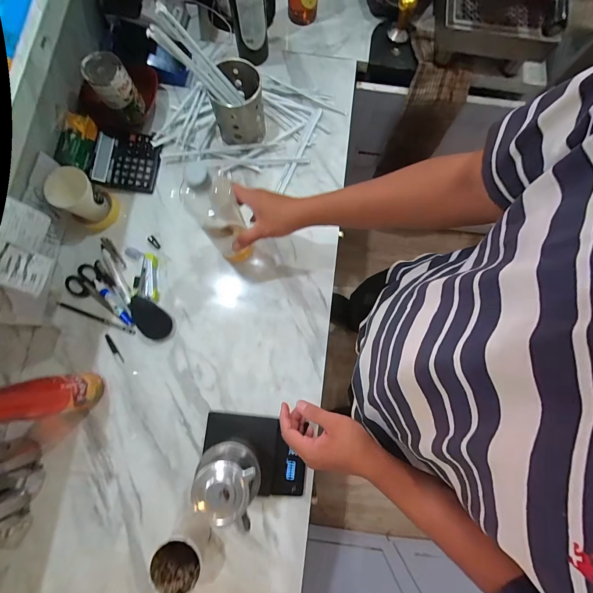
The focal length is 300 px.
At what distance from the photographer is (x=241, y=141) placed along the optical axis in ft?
2.099

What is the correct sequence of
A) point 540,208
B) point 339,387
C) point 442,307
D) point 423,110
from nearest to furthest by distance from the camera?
1. point 540,208
2. point 442,307
3. point 423,110
4. point 339,387

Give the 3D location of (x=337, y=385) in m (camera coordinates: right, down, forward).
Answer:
(0.177, 0.387, 1.330)

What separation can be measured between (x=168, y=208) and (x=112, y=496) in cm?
55.0

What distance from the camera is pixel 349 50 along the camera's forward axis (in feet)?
2.361

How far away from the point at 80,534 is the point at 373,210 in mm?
706

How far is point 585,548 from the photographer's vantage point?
15.4 cm

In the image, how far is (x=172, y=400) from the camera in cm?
57.4

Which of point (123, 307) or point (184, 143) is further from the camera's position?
point (184, 143)

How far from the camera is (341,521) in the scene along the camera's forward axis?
1302 mm

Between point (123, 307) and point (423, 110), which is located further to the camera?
point (423, 110)

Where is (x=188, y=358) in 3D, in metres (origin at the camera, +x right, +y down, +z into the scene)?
(-0.208, 0.120, 0.589)

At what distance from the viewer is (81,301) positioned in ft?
1.955

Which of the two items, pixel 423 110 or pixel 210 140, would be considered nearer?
pixel 210 140

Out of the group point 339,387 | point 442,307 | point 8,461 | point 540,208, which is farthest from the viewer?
point 339,387

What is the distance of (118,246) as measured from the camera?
2.019 feet

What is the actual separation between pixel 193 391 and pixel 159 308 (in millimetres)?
173

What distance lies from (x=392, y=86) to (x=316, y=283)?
21.03 inches

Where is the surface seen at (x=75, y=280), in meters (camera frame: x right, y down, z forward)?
(-0.437, -0.031, 0.602)

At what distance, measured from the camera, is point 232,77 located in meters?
0.585

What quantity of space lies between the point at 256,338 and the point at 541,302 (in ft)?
1.575

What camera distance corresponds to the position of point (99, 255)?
2.000ft

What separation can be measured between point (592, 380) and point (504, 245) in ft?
0.453
